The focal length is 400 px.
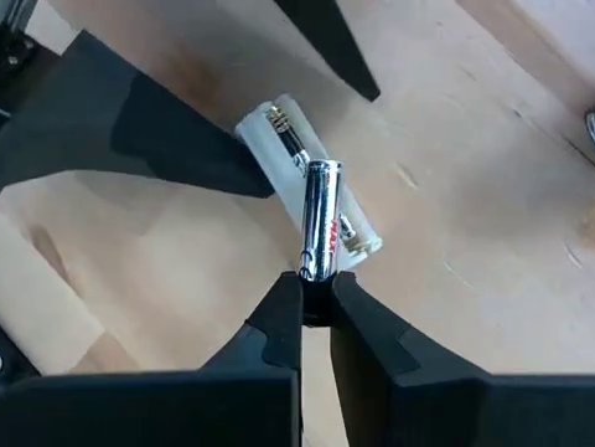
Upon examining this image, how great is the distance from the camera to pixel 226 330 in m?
0.155

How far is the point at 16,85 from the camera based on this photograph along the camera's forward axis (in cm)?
9.4

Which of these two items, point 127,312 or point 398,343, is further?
point 127,312

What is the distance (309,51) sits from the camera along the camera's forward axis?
126 millimetres

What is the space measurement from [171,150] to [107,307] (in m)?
0.095

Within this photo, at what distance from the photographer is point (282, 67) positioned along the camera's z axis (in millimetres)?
130

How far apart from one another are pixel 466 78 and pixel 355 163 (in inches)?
1.55

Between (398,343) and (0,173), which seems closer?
(398,343)

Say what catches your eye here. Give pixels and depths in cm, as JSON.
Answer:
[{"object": "holder", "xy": [303, 168], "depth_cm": 11.7}, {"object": "battery", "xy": [319, 229], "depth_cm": 10.4}]

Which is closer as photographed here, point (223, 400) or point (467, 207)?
point (223, 400)

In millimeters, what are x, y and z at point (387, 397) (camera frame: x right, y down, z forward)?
(14, 28, 64)

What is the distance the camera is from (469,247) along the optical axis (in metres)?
0.124

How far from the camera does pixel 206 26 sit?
0.134 meters

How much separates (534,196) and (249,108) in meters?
0.091

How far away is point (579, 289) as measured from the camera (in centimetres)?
11.8

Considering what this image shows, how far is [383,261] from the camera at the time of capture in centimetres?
13.3

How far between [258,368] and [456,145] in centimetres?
9.1

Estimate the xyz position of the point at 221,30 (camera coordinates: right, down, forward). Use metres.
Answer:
(-0.025, -0.064, 0.133)
